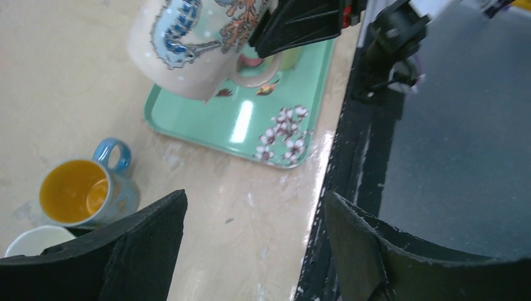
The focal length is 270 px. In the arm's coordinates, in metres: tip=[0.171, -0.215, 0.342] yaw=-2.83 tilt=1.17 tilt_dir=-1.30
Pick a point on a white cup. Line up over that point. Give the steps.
White cup: at (34, 241)
Spot straight below the gripper: (245, 228)
Error right in the image ≈ -0.253 m
Error up in the image ≈ -0.022 m
Image right, in the arm's axes = (cos(yaw), sin(yaw)) = (cos(-2.83), sin(-2.83)) = (-0.952, -0.307)
Image up, in the arm's axes = (-sin(yaw), cos(yaw)) = (0.307, -0.952)
Move = error right × image right + error up × image up = -0.253 × (-0.952, -0.307) + (-0.022) × (0.307, -0.952) = (0.234, 0.099) m
Target = tip + move = (0.171, -0.215) + (0.234, 0.099) = (0.405, -0.116) m
Distance to move = √(0.234² + 0.099²) = 0.254 m
Lined up already (within 0.02 m)? 0.254 ≥ 0.02, so no
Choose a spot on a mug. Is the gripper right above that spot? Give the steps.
Mug: at (188, 44)
Spot straight below the gripper: (245, 228)
Error right in the image ≈ -0.050 m
Error up in the image ≈ 0.116 m
Image right, in the arm's axes = (cos(yaw), sin(yaw)) = (cos(-2.83), sin(-2.83)) = (-0.952, -0.307)
Image up, in the arm's axes = (-sin(yaw), cos(yaw)) = (0.307, -0.952)
Move = error right × image right + error up × image up = -0.050 × (-0.952, -0.307) + 0.116 × (0.307, -0.952) = (0.083, -0.095) m
Target = tip + move = (0.171, -0.215) + (0.083, -0.095) = (0.254, -0.310) m
Distance to move = √(0.083² + (-0.095)²) = 0.126 m
Lined up (within 0.02 m)? 0.126 ≥ 0.02, so no
